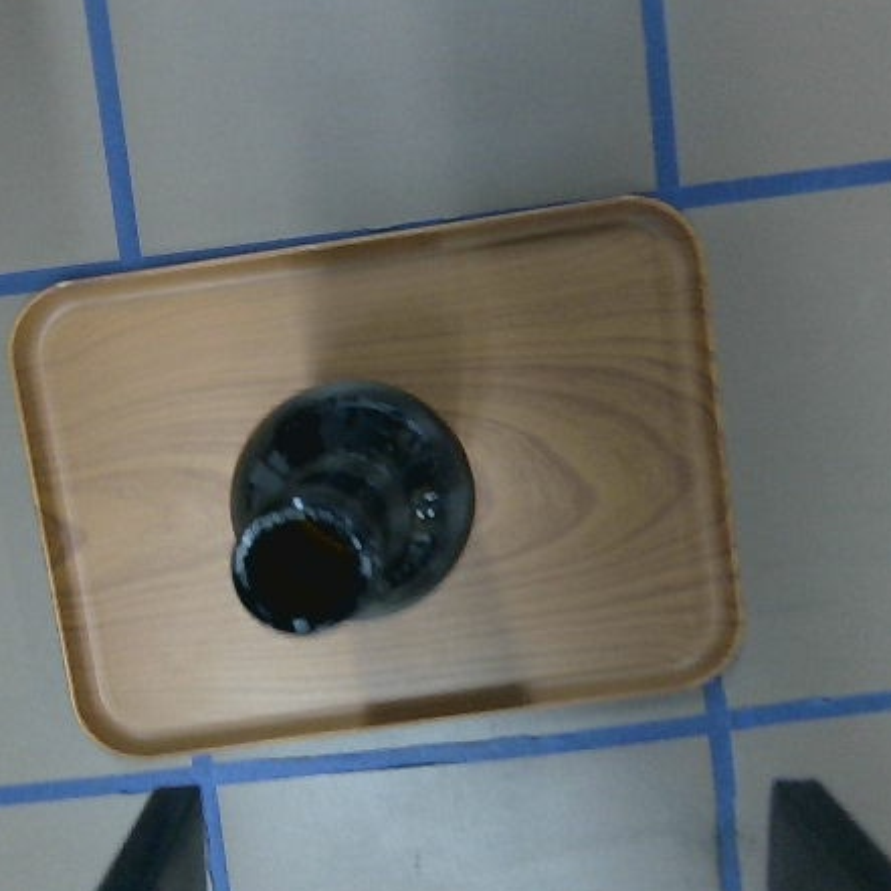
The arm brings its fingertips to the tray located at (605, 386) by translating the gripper 0.077 meters right, 0.067 meters up and 0.272 meters forward.
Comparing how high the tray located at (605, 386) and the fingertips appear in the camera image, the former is higher.
